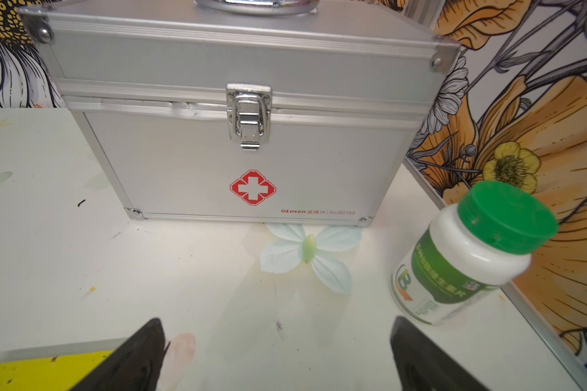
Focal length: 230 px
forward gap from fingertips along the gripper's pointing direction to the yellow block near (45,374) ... 1.6 centimeters
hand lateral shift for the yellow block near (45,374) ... Left 14.4 centimeters
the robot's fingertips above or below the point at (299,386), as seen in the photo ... Above
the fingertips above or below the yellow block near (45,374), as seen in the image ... Above
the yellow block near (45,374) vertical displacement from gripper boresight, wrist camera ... Down 7.0 centimeters
